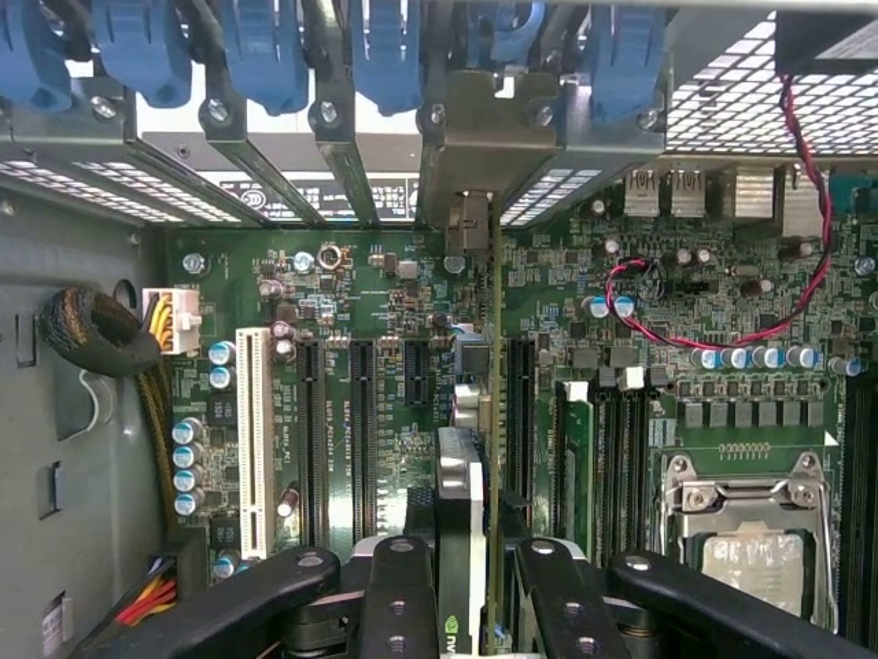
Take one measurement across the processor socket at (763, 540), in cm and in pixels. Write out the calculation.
Real size ≈ 7.2 cm
Edge pixels: (660, 542), (830, 540)
Size in the image = √((830 − 660)² + (542 − 540)²) = 170 px
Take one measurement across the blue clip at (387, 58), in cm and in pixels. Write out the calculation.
Real size ≈ 1.1 cm
Edge pixels: (353, 58), (419, 58)
Size in the image = 419 − 353 = 66 px
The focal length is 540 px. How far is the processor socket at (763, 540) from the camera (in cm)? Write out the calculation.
Depth = focal length × real size ÷ size in the image = 540 × 7.2 ÷ 170 = 22.9 cm
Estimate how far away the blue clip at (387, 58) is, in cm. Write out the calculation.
Depth = focal length × real size ÷ size in the image = 540 × 1.1 ÷ 66 = 9.0 cm
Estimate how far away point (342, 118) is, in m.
0.102
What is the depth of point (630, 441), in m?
0.219
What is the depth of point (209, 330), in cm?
20.9
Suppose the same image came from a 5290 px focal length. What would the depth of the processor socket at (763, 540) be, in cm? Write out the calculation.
Depth = focal length × real size ÷ size in the image = 5290 × 7.2 ÷ 170 = 224.0 cm
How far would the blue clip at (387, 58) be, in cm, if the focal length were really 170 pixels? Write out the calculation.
Depth = focal length × real size ÷ size in the image = 170 × 1.1 ÷ 66 = 2.8 cm
